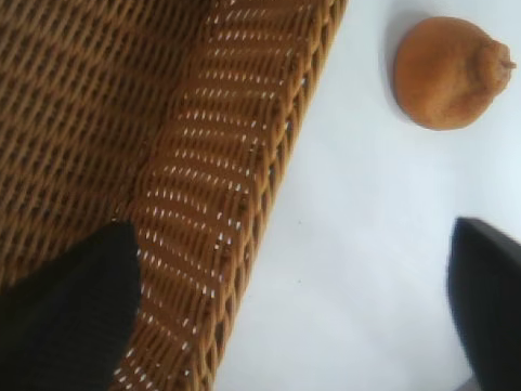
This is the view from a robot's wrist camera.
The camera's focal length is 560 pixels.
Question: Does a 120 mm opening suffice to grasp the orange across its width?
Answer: Yes

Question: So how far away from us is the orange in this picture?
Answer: Somewhere near 396 mm.

